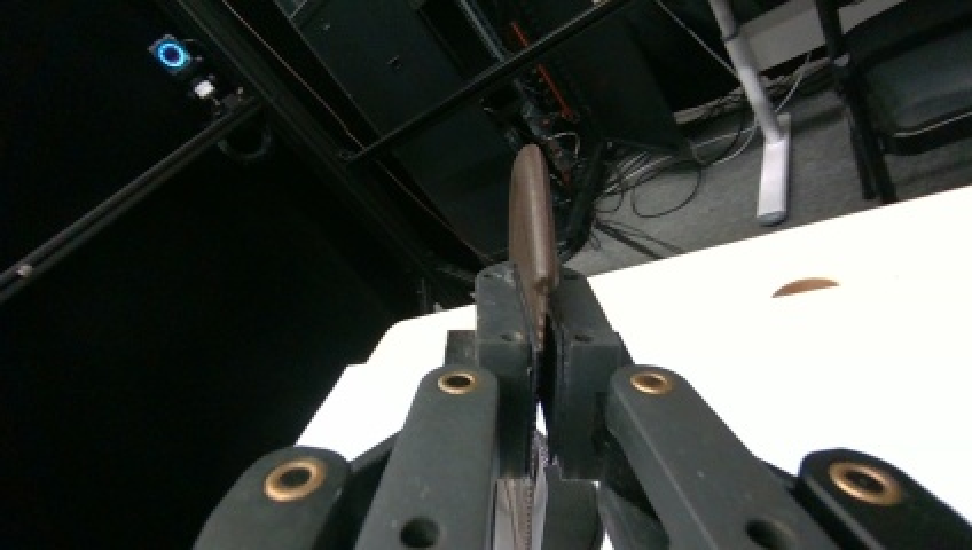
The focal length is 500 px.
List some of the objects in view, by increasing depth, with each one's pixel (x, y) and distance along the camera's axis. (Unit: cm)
black chair: [904, 74]; 77.2 cm
black computer tower: [388, 58]; 145.5 cm
black computer tower: [606, 72]; 167.5 cm

